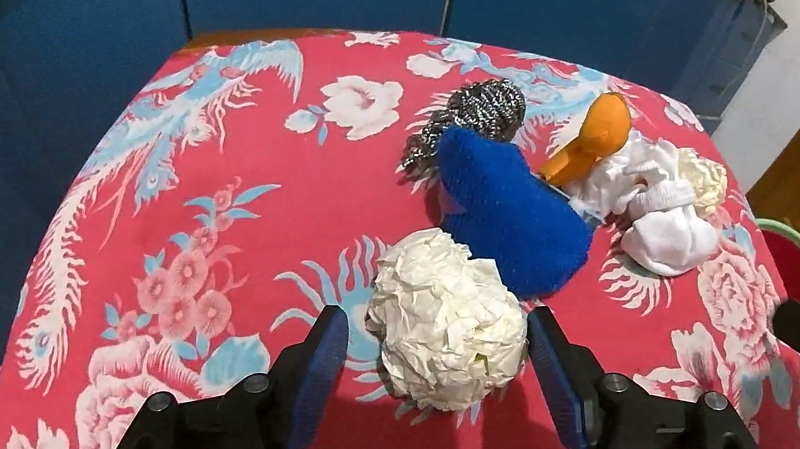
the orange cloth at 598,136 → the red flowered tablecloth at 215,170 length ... 21.0 centimetres
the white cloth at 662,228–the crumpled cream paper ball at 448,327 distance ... 13.2 centimetres
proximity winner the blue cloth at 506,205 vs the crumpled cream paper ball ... the crumpled cream paper ball
